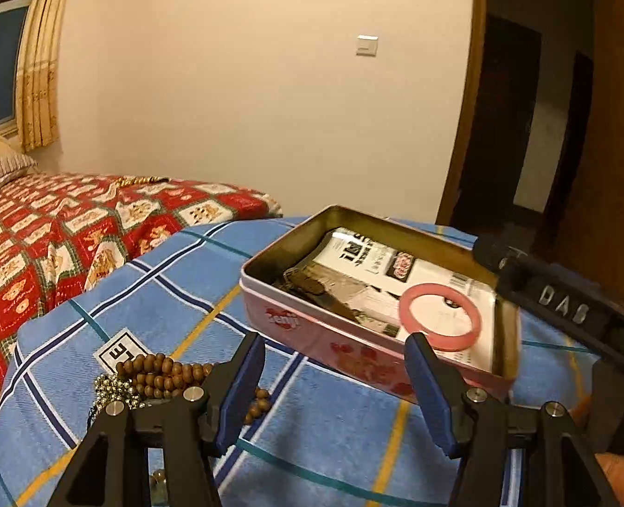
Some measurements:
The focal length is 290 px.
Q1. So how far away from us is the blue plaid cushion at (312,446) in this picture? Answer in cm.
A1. Roughly 13 cm.

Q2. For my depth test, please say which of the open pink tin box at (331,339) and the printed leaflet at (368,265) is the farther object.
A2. The printed leaflet, it's more distant.

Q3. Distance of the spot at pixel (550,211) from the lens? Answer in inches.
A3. Roughly 87 in from the viewpoint.

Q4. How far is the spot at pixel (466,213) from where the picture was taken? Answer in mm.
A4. It's 2309 mm away.

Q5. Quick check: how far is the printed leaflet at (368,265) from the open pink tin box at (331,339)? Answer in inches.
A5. I get 5 in.

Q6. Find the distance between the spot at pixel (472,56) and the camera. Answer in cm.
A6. Somewhere near 83 cm.

